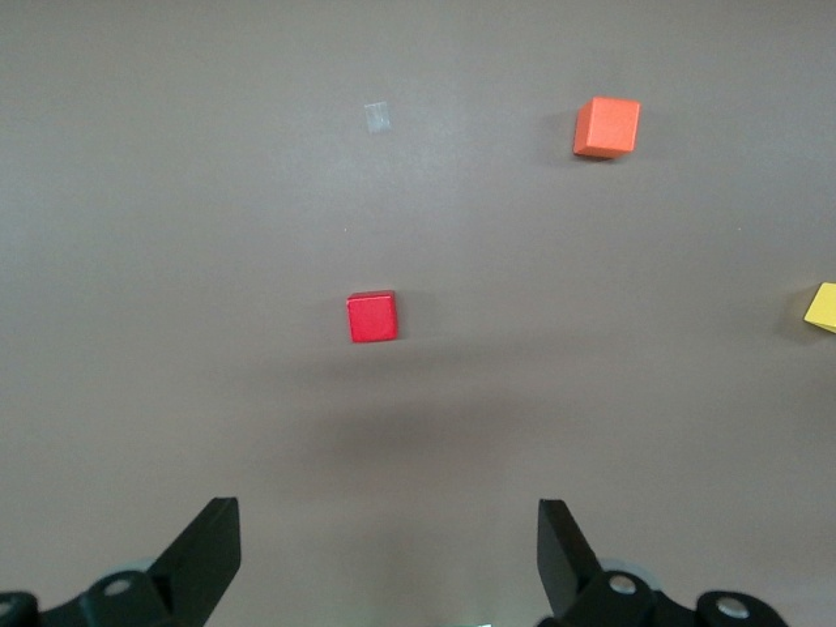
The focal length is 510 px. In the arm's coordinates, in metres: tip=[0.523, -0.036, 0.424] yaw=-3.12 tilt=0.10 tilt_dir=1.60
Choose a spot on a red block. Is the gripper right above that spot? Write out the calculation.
Red block: at (372, 316)
Spot straight below the gripper: (412, 301)
Gap right in the image ≈ -0.041 m
Gap up in the image ≈ -0.008 m
Image right, in the arm's axes = (cos(yaw), sin(yaw)) = (cos(-3.12), sin(-3.12)) = (-1.000, -0.022)
Image up, in the arm's axes = (-sin(yaw), cos(yaw)) = (0.022, -1.000)
Move = gap right · image right + gap up · image up = -0.041 · (-1.000, -0.022) + (-0.008) · (0.022, -1.000) = (0.041, 0.009) m
Target = tip + move = (0.523, -0.036) + (0.041, 0.009) = (0.564, -0.027) m
Length of the move = √(0.041² + 0.009²) = 0.042 m
Lined up (within 0.02 m)? 0.042 ≥ 0.02, so no
